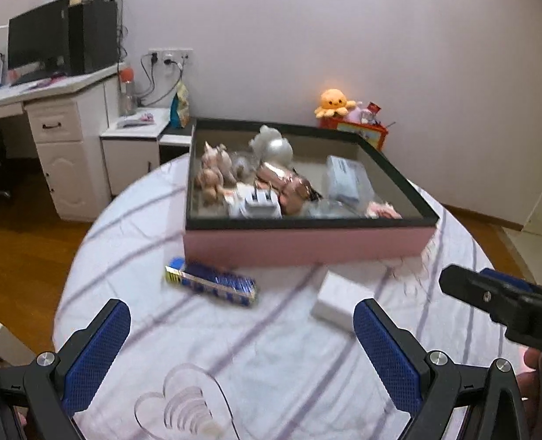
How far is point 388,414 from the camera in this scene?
153 millimetres

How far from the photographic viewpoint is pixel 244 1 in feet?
3.332

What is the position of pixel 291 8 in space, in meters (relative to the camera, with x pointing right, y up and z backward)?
(0.138, 1.057, -1.047)

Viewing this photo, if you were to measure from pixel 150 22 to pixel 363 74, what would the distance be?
46.13 inches

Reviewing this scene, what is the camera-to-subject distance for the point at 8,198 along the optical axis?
109.8cm

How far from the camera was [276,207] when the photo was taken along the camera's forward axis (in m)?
0.242

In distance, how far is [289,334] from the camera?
202mm

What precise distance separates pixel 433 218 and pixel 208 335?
268mm

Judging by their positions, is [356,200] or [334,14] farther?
[334,14]

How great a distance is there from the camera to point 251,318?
20.8 cm

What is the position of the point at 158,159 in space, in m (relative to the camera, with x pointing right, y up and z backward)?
(-0.513, 0.282, -1.148)

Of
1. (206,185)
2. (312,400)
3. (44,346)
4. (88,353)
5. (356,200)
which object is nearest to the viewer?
(88,353)

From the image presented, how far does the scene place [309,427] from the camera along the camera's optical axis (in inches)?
5.62

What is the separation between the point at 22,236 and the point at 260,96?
1518 mm

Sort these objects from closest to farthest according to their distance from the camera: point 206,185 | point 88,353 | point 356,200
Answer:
point 88,353, point 206,185, point 356,200

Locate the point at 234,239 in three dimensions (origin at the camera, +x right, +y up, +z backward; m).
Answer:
(-0.031, -0.016, -0.224)

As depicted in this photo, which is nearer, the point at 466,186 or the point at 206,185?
the point at 206,185

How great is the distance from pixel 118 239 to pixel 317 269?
0.661ft

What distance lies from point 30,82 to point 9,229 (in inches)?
32.73

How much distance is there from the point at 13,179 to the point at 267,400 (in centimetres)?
222.6

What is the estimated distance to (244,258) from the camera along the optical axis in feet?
0.793

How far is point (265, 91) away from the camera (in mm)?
1337

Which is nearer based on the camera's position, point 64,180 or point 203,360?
point 203,360
